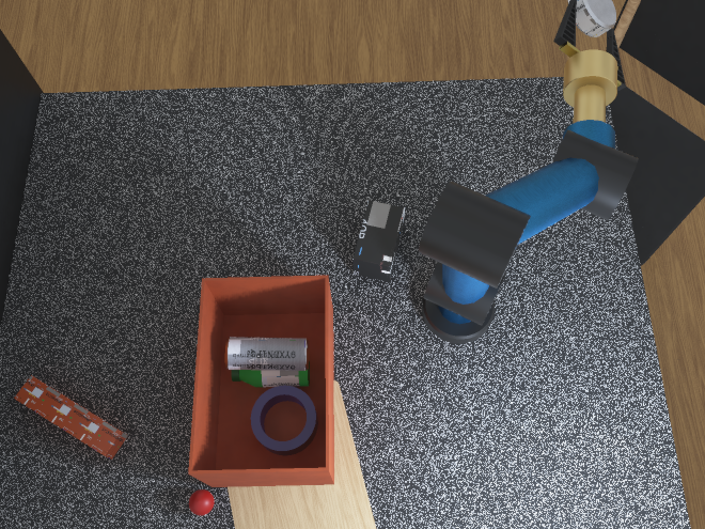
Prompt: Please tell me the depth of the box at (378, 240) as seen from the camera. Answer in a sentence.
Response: The box at (378, 240) sits about 1.29m away.

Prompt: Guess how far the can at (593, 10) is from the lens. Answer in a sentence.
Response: The can at (593, 10) sits about 1.16m away.

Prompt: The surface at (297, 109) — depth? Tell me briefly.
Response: 1.49m.

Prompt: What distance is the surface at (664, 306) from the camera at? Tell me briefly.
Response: Close to 2.19m.

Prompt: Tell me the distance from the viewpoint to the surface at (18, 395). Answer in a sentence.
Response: It's roughly 1.23m from the lens.

